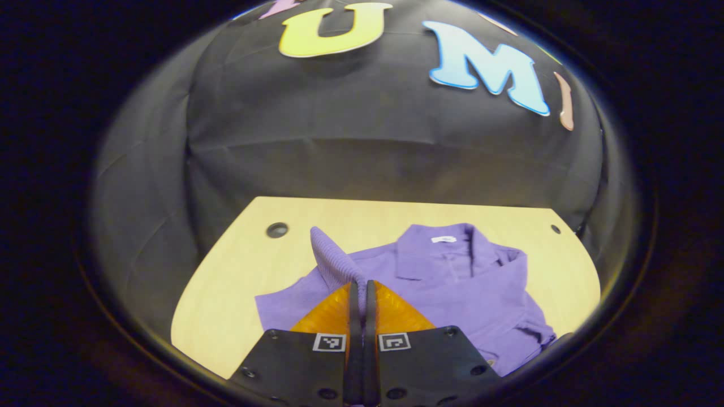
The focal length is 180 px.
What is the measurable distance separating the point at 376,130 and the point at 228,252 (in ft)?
1.47

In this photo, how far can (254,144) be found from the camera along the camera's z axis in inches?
16.92

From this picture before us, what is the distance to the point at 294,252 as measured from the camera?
0.29 m

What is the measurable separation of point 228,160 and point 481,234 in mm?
765

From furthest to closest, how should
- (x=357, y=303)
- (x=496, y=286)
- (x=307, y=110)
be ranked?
(x=307, y=110), (x=496, y=286), (x=357, y=303)

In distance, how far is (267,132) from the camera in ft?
1.35

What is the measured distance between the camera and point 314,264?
276 mm

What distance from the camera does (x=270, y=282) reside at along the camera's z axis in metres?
0.23

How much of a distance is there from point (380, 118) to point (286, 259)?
39.9 cm

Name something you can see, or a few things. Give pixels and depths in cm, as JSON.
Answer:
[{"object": "table", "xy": [237, 282], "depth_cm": 21.5}, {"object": "garment", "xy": [452, 282], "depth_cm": 23.8}]

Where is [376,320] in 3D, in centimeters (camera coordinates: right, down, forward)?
(0.8, 7.1, 7.8)

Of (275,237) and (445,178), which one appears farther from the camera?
(445,178)

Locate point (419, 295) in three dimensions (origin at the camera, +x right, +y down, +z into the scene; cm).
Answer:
(8.3, 14.9, 22.1)

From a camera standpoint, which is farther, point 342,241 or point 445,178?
point 445,178

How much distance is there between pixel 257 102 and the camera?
36.9cm

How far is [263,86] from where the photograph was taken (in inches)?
13.50

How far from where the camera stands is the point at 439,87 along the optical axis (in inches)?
12.71

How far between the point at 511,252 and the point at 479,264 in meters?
0.11
